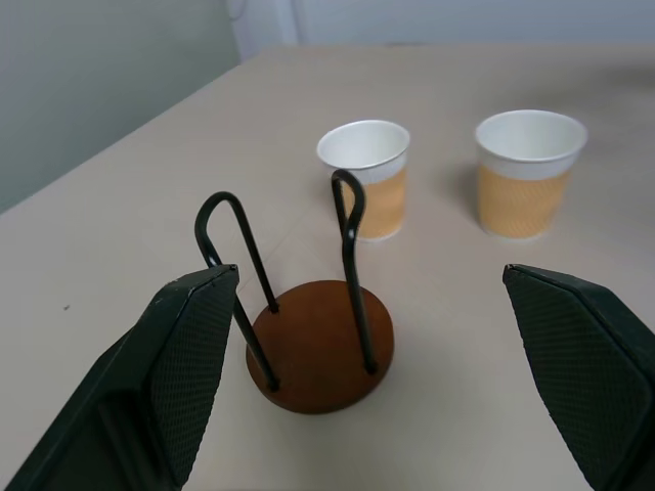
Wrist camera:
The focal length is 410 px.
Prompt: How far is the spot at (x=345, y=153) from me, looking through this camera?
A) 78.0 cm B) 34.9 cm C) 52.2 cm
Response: B

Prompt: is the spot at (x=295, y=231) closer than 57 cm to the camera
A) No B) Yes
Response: B

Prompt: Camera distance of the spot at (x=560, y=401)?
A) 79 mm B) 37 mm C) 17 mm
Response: A

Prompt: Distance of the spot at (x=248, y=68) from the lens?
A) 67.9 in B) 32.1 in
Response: B

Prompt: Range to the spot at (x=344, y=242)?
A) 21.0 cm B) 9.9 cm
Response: A

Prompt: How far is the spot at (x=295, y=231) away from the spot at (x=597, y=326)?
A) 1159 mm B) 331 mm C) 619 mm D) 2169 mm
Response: B

